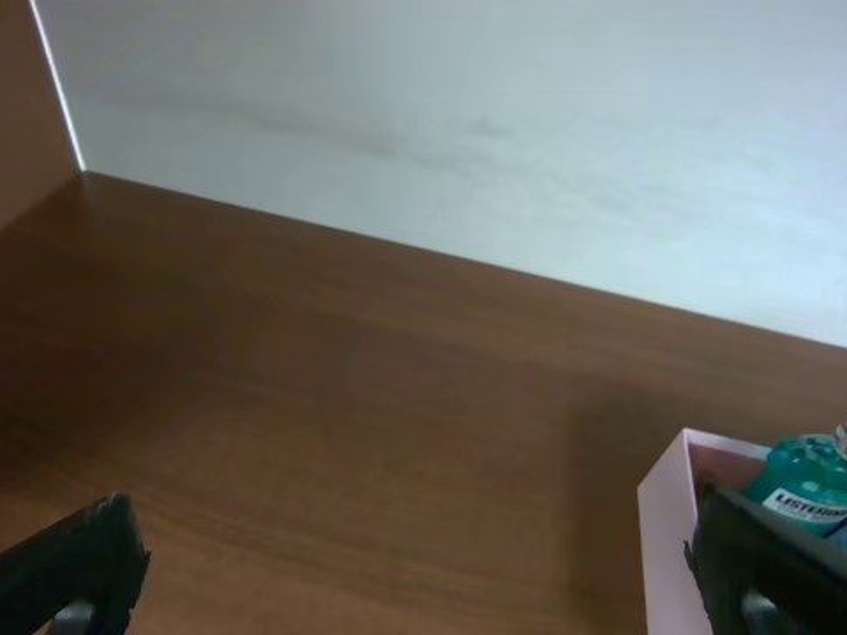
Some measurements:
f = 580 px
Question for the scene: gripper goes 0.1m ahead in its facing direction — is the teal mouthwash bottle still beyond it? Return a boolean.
True

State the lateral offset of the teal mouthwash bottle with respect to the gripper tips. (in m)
right 0.272

